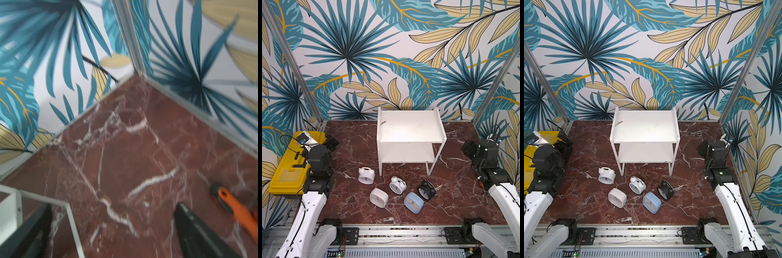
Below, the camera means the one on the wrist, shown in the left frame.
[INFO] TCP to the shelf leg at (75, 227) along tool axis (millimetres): 150
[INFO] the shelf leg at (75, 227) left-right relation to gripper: left
